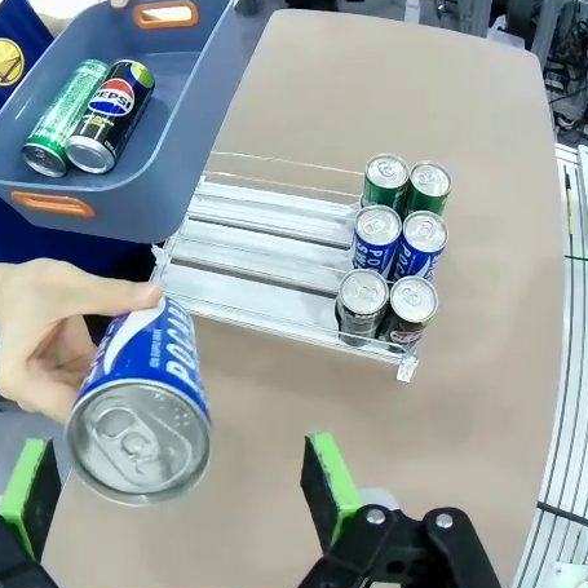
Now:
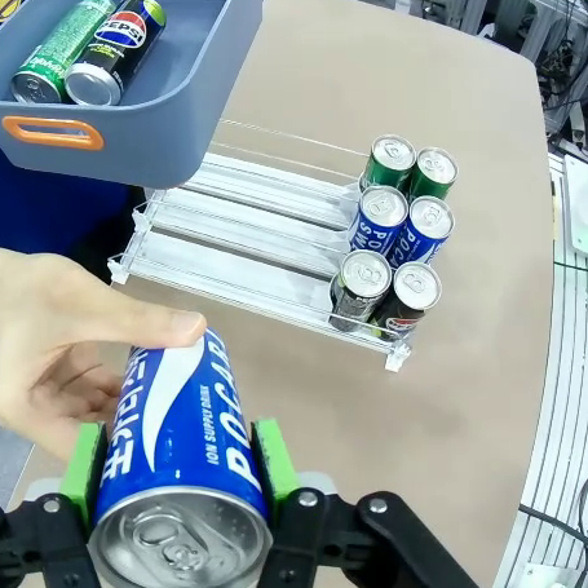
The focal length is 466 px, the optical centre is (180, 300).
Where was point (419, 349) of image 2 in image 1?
[427, 358]
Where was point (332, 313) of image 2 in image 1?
[338, 330]
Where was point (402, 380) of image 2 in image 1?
[413, 389]
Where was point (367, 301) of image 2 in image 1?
[367, 318]
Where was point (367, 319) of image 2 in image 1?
[375, 333]
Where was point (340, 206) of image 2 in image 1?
[346, 225]
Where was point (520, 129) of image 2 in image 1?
[525, 127]
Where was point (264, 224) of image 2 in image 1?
[275, 248]
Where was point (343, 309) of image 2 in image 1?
[347, 326]
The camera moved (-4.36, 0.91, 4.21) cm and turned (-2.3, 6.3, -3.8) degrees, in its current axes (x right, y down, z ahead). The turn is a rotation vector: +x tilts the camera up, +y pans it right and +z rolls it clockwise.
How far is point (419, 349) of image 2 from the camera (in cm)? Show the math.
In image 1: (427, 358)
Lens distortion: too large to triangulate
Depth by eye ≈ 51.9 cm
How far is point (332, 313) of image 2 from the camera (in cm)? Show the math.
In image 1: (338, 330)
Lens distortion: too large to triangulate
Depth by eye ≈ 50.4 cm
